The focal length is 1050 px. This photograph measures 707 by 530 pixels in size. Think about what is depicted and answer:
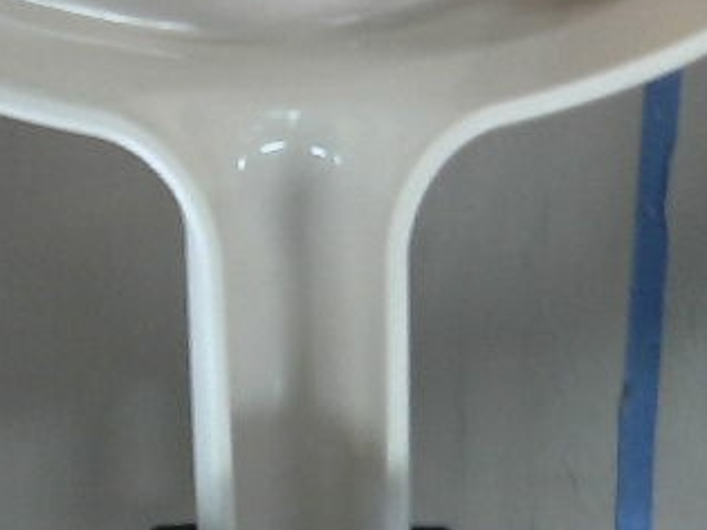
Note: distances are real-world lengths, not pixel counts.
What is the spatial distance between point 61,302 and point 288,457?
0.131m

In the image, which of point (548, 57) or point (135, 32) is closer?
point (548, 57)

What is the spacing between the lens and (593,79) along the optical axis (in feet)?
0.477

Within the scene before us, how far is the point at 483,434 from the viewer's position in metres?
0.284

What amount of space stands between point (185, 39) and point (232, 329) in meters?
0.068

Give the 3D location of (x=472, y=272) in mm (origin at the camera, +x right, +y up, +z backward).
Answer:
(31, -2, -281)

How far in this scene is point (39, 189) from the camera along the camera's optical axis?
258mm

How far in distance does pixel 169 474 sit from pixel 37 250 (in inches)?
2.65

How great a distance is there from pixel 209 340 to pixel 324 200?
0.026 metres

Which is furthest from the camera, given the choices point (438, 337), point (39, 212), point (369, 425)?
point (438, 337)

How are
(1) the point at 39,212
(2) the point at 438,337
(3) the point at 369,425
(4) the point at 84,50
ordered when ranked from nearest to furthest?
(3) the point at 369,425 < (4) the point at 84,50 < (1) the point at 39,212 < (2) the point at 438,337

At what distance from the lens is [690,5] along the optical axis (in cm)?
15.9

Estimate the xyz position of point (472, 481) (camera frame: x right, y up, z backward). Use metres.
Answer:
(0.032, -0.058, -0.285)

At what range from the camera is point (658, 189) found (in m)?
0.289

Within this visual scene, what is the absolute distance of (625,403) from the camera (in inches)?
11.48

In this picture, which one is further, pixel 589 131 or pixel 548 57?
pixel 589 131

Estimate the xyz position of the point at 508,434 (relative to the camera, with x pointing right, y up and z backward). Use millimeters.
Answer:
(41, -46, -286)

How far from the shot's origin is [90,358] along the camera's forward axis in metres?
0.263

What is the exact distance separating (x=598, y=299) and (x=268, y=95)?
162 mm

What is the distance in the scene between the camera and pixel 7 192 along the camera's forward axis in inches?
10.10

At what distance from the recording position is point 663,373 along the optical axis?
0.962 feet

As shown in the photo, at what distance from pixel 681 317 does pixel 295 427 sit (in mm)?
173

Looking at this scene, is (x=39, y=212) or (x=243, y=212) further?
(x=39, y=212)
